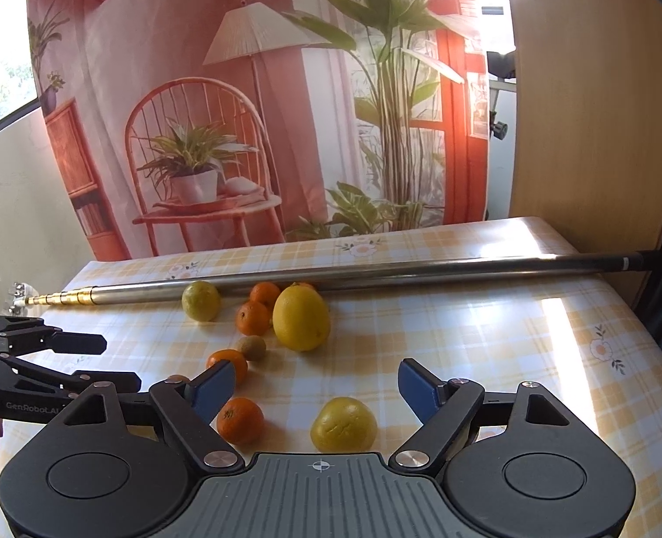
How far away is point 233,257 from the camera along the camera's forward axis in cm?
49.5

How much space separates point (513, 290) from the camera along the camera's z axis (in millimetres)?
339

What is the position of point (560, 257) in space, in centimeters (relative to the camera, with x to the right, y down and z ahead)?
(28.9, -1.9, 33.7)

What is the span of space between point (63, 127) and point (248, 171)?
2.091 ft

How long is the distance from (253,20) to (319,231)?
0.54 meters

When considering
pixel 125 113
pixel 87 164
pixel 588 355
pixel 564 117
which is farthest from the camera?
pixel 87 164

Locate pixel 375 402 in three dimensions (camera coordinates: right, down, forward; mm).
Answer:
(37, 110, 254)

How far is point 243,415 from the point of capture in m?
0.23

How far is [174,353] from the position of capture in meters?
0.33

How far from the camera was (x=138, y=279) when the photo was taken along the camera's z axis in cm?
48.0

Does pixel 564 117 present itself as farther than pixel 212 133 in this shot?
No

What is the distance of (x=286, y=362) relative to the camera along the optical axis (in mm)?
303

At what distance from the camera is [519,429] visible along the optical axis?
6.0 cm

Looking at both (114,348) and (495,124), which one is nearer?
(114,348)

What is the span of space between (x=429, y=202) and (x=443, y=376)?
535 millimetres

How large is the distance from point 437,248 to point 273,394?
0.29 meters

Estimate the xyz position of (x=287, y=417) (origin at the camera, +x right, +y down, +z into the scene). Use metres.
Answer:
(-0.035, 0.123, 0.251)

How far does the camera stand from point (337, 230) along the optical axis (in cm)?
81.6

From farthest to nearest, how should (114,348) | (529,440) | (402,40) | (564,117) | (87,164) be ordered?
(87,164) > (402,40) > (564,117) > (114,348) > (529,440)

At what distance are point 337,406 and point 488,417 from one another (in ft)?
0.48

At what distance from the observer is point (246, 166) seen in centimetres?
73.9

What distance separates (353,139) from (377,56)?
0.20 meters

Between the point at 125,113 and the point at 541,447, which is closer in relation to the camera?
the point at 541,447
